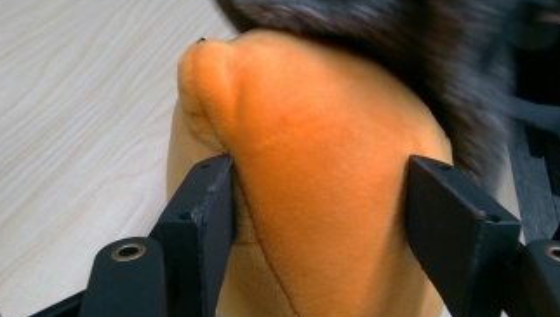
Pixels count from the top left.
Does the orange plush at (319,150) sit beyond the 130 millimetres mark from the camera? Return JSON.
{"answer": false}

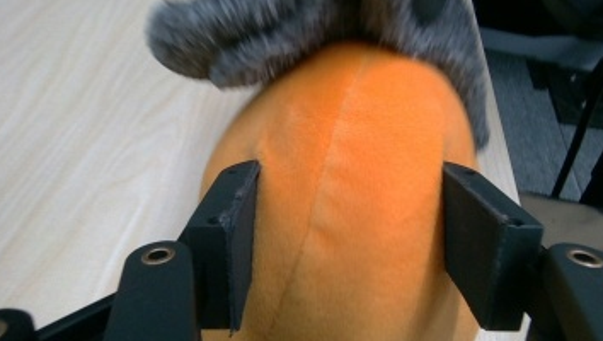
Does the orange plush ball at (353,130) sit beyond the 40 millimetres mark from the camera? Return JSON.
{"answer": true}

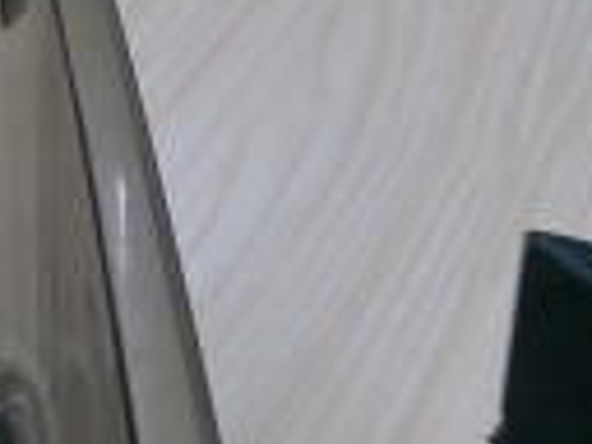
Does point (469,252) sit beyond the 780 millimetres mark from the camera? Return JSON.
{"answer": false}

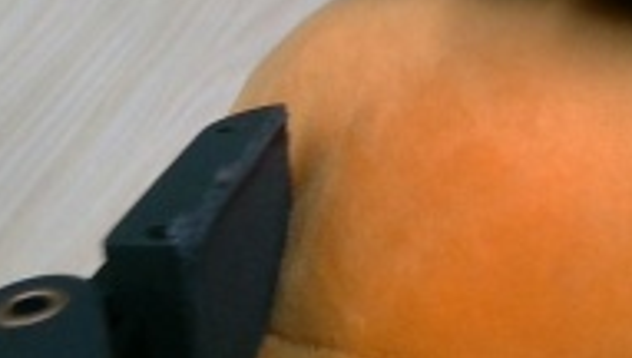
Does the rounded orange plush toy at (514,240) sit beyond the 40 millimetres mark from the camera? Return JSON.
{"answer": true}

